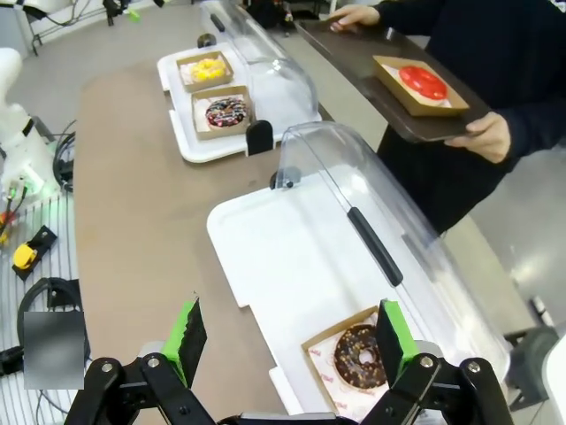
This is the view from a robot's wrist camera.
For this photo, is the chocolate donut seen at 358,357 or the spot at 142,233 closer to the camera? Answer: chocolate donut seen at 358,357
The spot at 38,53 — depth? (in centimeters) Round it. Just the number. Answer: 258
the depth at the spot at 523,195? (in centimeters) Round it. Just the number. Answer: 186
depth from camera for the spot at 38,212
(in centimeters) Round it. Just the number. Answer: 70
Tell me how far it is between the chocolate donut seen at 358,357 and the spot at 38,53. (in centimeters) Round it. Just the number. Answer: 429
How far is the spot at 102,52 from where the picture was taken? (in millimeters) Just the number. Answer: 2451
